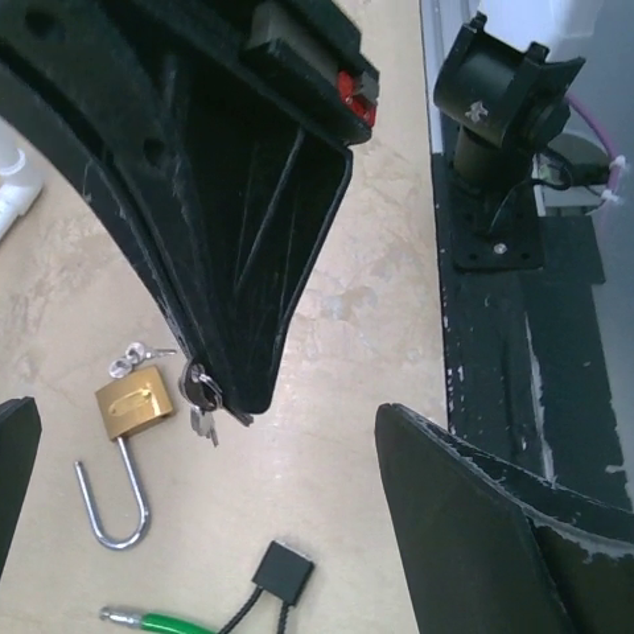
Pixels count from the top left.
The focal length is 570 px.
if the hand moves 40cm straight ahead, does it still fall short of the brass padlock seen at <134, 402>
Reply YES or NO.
NO
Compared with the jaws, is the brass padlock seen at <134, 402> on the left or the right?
left
